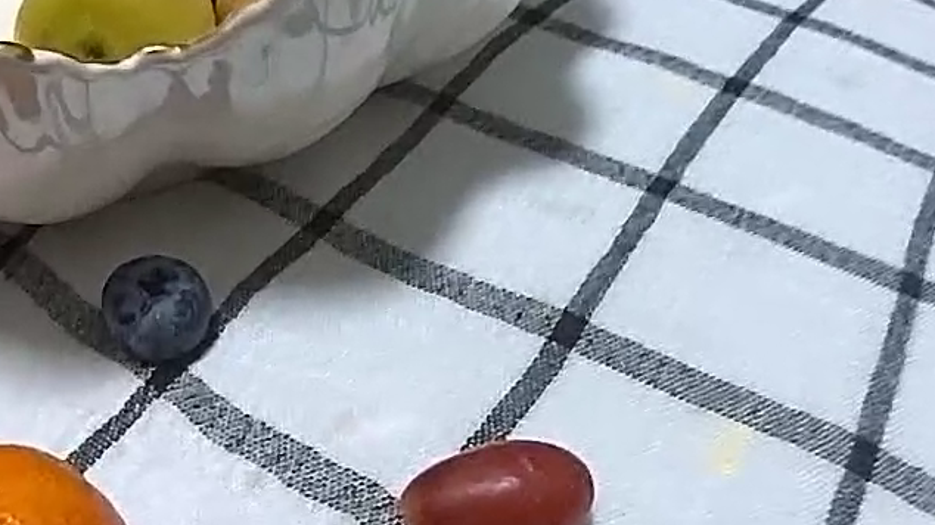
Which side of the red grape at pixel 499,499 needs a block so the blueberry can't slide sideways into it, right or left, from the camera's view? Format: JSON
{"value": "left"}

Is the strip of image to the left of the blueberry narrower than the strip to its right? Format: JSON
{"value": "yes"}

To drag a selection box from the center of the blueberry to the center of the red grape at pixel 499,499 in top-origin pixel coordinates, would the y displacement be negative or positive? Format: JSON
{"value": "positive"}

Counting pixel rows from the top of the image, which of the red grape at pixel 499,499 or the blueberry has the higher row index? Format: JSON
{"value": "the red grape"}

